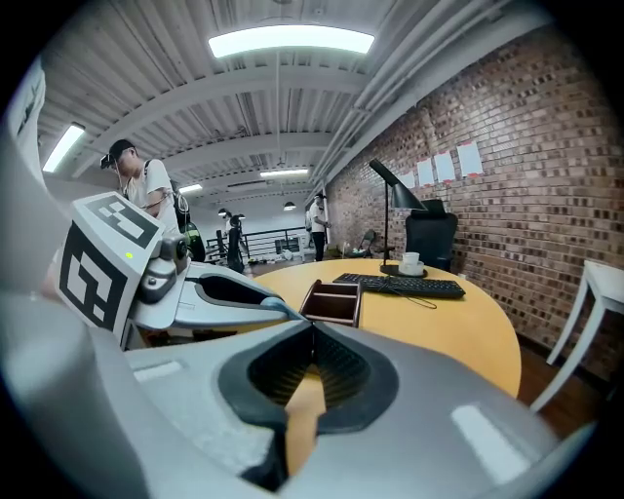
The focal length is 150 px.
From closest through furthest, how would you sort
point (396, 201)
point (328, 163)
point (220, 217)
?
point (396, 201), point (328, 163), point (220, 217)

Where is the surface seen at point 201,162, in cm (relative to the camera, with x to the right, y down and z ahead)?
(-235.6, -180.7, 238.4)

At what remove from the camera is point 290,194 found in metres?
4.67

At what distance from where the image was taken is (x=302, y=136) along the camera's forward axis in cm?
265.5

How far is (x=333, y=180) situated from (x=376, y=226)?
241.4cm

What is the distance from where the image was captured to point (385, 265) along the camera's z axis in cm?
68.6

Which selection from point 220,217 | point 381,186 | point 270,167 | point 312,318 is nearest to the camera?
point 312,318

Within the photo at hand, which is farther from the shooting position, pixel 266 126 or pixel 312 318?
pixel 266 126

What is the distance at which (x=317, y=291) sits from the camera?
0.30 m

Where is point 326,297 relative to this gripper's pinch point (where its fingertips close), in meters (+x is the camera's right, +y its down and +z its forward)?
(0.031, 0.042, 0.168)

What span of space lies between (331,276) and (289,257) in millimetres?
3641

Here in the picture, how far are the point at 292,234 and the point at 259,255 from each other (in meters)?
1.19

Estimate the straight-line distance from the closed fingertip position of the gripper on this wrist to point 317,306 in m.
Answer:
0.18

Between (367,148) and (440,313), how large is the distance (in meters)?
3.01

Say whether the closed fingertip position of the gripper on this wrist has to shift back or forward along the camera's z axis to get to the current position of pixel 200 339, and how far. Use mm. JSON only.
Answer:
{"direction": "back", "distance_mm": 23}

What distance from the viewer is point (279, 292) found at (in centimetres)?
55.8

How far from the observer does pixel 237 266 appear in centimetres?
201.6

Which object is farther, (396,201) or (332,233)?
(332,233)

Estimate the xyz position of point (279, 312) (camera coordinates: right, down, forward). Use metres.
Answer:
(-0.034, 0.063, 0.135)

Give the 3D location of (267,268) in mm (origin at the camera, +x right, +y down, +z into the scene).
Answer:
(-1209, 531, 3746)

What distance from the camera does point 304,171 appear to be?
349.6cm

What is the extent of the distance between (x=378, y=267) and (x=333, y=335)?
72.5 cm

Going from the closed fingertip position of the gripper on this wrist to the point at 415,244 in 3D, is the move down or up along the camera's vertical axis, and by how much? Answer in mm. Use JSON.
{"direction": "up", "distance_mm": 95}

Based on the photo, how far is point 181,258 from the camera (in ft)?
0.35

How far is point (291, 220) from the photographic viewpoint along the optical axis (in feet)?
15.45

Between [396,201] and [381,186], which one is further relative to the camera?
[381,186]
